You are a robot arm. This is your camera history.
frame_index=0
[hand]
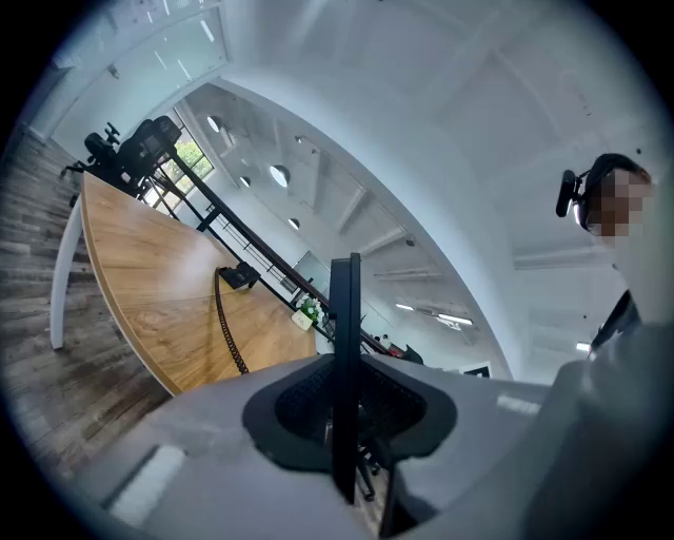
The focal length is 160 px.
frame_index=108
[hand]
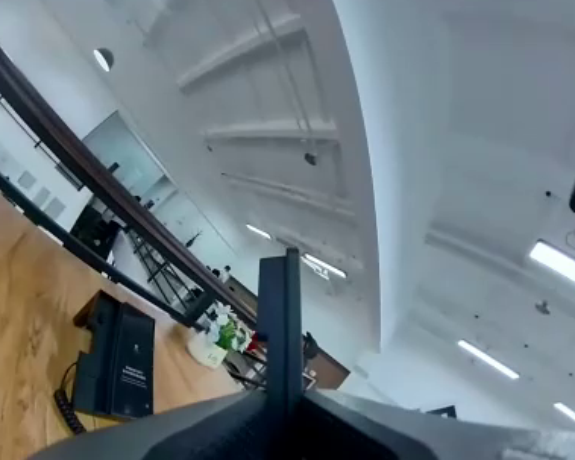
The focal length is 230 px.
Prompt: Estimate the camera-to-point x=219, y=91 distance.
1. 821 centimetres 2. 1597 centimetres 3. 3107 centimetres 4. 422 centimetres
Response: 4.

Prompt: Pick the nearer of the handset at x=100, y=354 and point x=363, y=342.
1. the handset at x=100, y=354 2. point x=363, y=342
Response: 1.

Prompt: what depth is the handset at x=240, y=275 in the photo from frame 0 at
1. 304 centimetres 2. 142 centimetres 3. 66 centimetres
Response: 3.

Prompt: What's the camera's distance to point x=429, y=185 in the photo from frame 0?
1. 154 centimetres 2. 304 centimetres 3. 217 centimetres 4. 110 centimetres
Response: 1.

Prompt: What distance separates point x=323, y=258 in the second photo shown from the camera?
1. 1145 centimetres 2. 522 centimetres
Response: 2.

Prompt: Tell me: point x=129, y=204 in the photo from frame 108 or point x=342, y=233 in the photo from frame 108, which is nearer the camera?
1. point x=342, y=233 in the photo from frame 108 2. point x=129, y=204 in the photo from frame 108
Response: 2.

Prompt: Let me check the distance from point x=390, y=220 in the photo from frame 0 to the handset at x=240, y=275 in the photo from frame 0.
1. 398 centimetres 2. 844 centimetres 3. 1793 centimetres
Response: 1.

